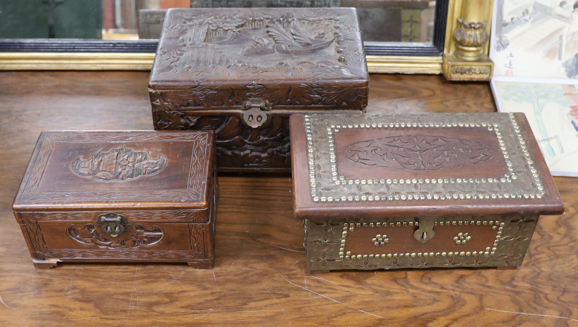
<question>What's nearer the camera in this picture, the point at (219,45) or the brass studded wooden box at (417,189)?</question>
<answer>The brass studded wooden box at (417,189) is in front.</answer>
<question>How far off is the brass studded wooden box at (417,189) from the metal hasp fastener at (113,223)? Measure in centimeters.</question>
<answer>About 39.9 cm, straight-line.</answer>
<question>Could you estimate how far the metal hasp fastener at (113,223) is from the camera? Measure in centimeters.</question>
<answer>111.4 cm.</answer>
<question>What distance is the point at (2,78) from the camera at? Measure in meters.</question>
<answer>Depth: 1.530 m.</answer>
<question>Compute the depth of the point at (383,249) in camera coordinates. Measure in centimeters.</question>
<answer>Approximately 114.9 cm.</answer>
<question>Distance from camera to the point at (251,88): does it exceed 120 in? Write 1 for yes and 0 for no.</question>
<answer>0</answer>
